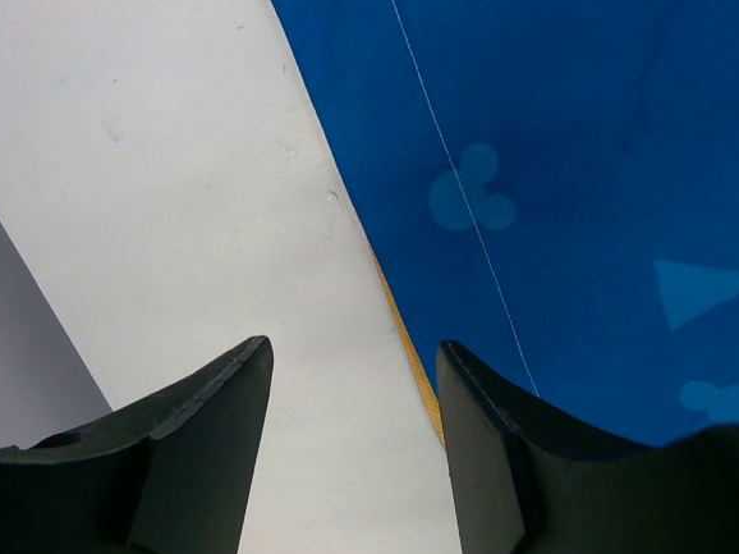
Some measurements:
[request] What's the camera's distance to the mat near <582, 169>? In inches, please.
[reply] around 7.3 in
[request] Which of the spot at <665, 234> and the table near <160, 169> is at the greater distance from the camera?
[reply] the table near <160, 169>
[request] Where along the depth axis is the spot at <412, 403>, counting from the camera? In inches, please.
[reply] around 9.7 in
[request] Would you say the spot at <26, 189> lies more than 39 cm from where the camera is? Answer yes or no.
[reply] no
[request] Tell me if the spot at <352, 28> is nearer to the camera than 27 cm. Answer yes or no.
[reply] yes
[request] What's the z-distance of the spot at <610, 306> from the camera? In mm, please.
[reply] around 200 mm
